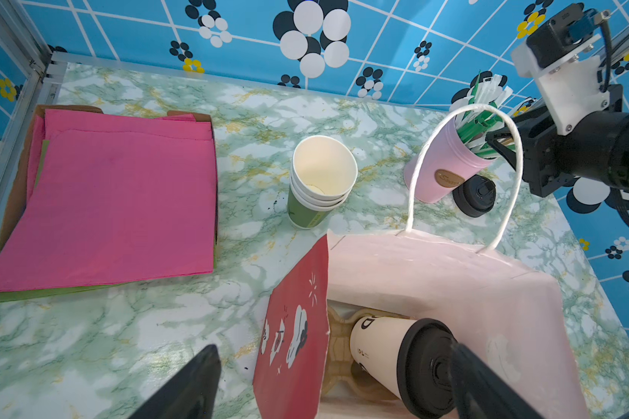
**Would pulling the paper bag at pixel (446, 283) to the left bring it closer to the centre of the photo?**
yes

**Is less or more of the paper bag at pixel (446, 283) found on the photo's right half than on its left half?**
more

